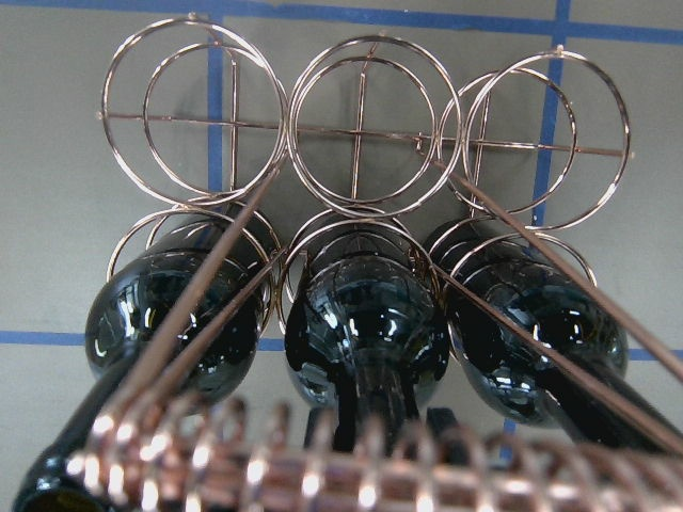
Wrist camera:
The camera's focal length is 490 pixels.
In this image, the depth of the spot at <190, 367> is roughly one hundred seventy-five millimetres.
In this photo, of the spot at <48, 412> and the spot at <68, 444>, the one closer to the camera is the spot at <68, 444>.
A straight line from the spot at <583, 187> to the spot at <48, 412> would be four hundred forty-one millimetres long.
